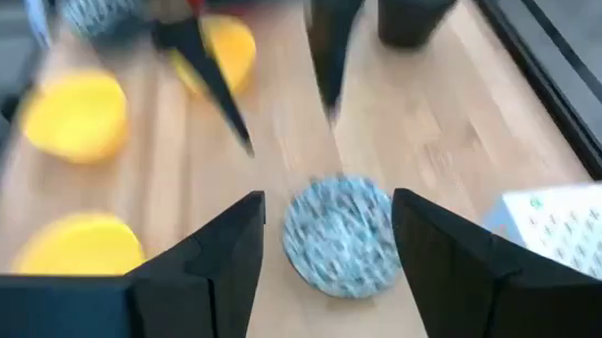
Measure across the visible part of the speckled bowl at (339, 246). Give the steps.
True size ≈ 12.1 cm
Edge pixels: (330, 177), (348, 297)
Size in pixels = √((348 - 330)² + (297 - 177)²) = 121 px
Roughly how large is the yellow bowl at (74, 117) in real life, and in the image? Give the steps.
True size ≈ 12.1 cm
Edge pixels: (22, 116), (126, 116)
Size in pixels = 126 - 22 = 104 px
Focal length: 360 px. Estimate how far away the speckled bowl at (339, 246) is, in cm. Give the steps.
Depth = focal length × true size / size in pixels = 360 × 12.1 / 121 = 36.0 cm
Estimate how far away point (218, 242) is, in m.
0.071
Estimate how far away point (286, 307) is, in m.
0.349
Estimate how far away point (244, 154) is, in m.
0.446
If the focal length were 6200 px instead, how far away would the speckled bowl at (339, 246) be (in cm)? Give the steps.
Depth = focal length × true size / size in pixels = 6200 × 12.1 / 121 = 620.0 cm
